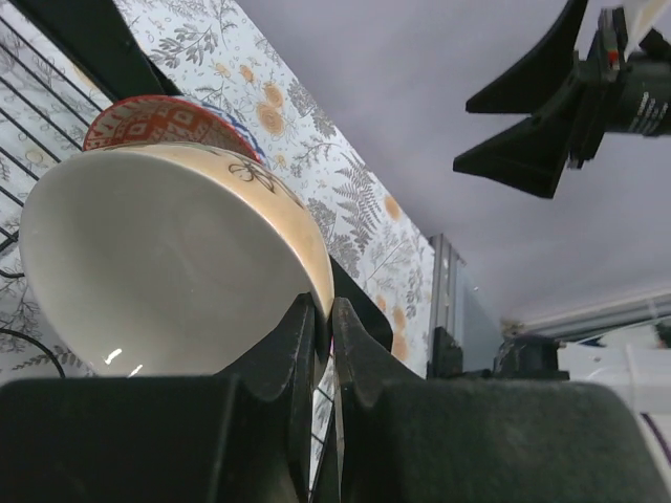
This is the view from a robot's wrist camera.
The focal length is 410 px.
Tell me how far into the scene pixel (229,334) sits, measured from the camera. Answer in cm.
17.9
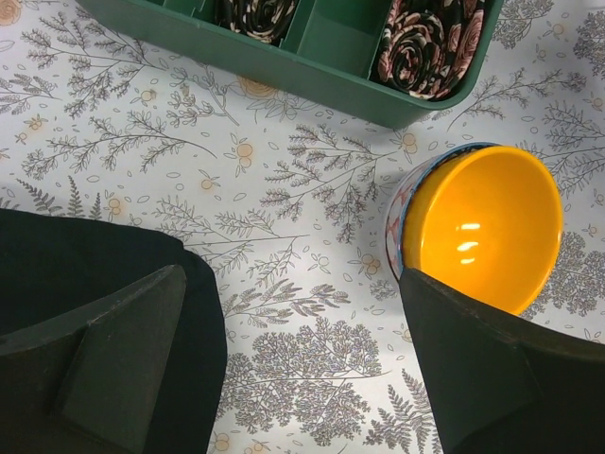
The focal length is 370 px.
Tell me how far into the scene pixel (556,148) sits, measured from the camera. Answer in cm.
31.6
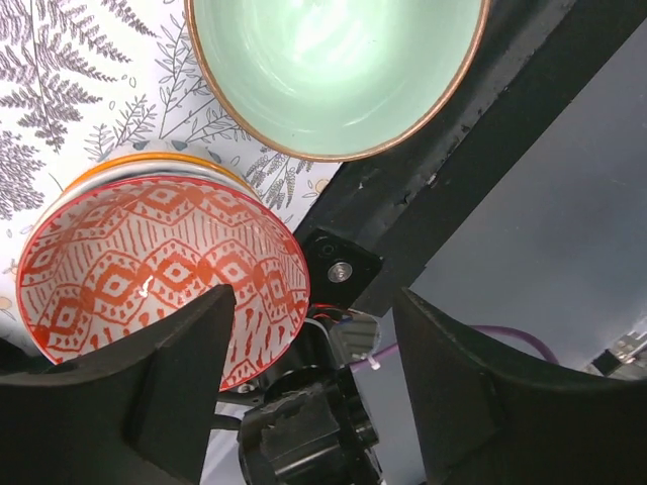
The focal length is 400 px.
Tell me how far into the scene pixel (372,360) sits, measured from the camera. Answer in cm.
39.7
